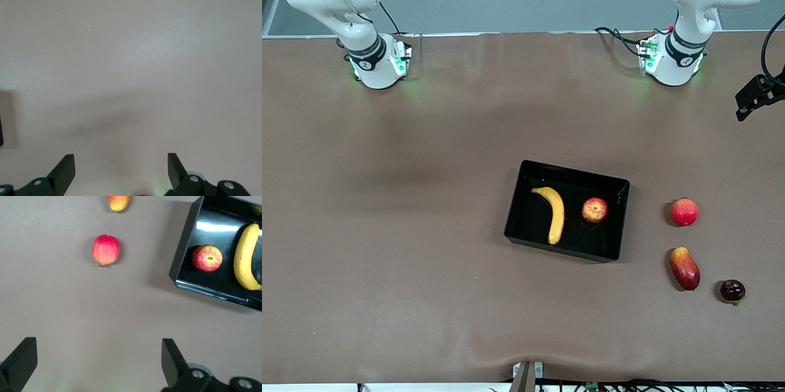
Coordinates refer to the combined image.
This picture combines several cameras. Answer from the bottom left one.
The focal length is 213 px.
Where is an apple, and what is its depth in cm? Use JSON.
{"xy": [207, 257], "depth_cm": 53.5}
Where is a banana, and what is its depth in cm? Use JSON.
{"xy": [246, 255], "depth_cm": 56.3}
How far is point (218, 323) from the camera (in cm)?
63.3
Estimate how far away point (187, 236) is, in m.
0.521
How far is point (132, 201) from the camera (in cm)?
59.2
